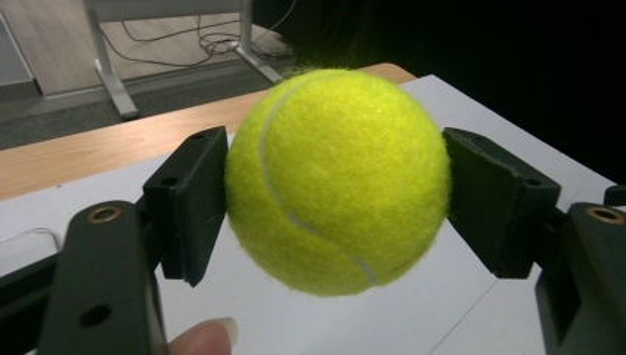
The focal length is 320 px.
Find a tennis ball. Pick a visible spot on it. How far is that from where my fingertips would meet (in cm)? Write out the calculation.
Where the fingertips would meet: pixel (326, 163), depth ≈ 10.8 cm
Tennis ball: pixel (337, 164), depth ≈ 8.5 cm
Forward = object depth − fingertip depth = 8.5 − 10.8 = -2.3 cm
Right of the fingertips ≈ 0.2 cm
Down from the fingertips ≈ 0.1 cm
Distance = √(forward² + right² + down²) = √((-2.3)² + 0.2² + 0.1²) = 2.3 cm
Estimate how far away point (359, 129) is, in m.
0.086
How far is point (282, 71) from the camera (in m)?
1.967
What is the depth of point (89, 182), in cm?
30.3
